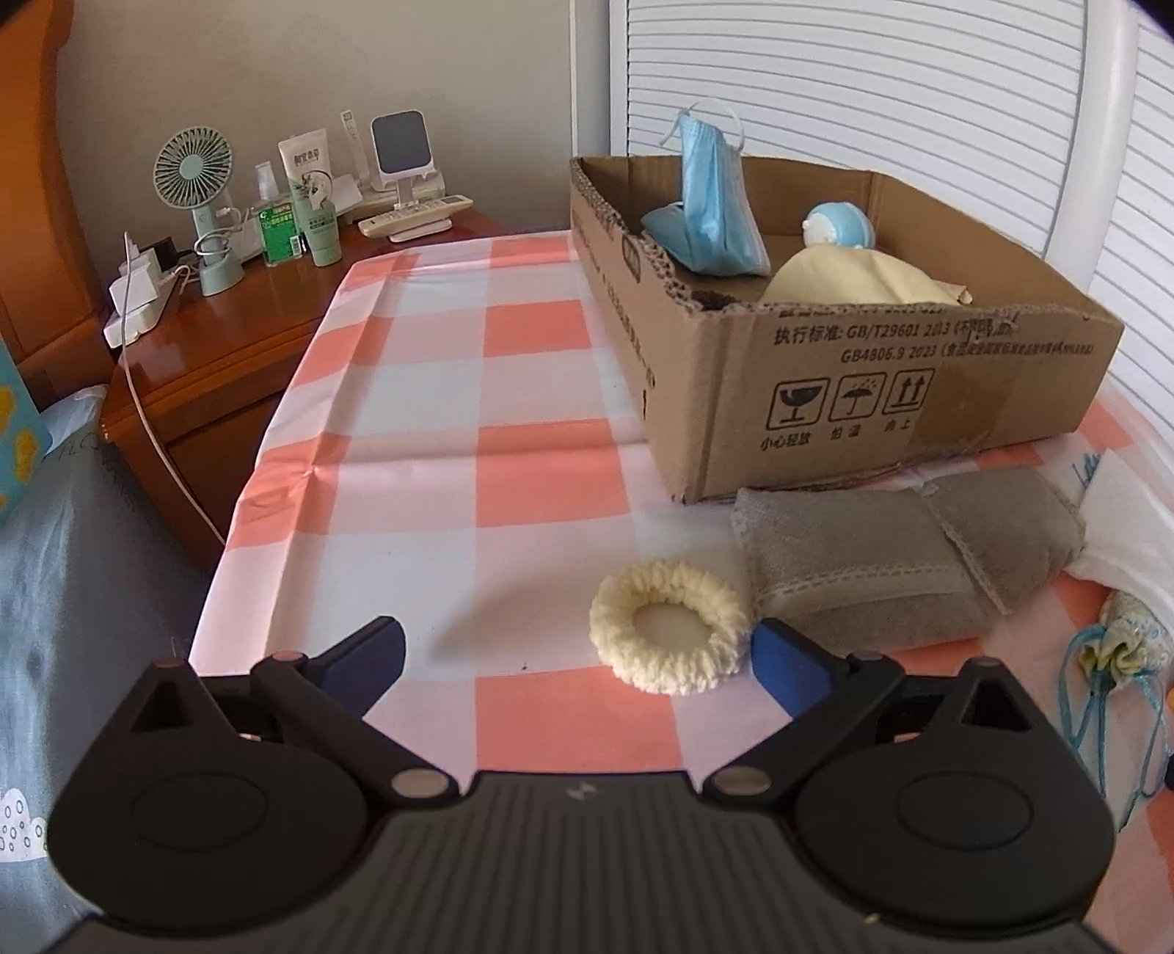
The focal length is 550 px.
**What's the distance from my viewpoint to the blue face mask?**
About 0.267 m

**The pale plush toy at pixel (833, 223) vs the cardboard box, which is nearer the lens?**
The cardboard box

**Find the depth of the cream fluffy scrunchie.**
About 0.145 m

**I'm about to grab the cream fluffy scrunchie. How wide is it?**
About 0.046 m

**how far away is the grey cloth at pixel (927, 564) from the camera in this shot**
About 0.153 m

